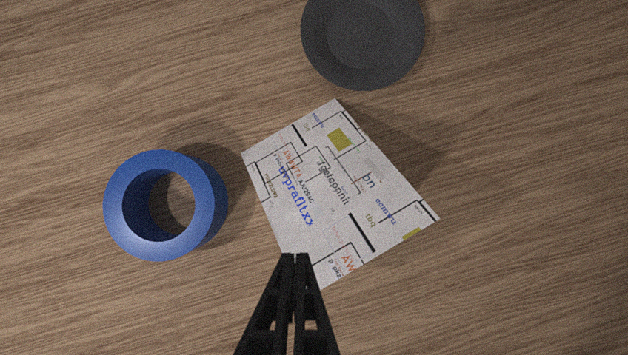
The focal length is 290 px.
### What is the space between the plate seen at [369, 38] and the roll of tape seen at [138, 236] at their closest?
about 16.6 centimetres

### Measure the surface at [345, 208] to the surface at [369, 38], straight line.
about 21.7 centimetres

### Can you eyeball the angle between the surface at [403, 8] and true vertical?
about 68 degrees

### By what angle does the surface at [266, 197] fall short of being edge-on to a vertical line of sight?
about 55 degrees

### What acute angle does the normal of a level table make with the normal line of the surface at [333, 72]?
about 22 degrees

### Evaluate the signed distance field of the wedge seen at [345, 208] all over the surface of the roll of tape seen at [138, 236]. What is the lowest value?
about 3.4 centimetres

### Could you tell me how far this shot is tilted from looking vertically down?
about 2 degrees

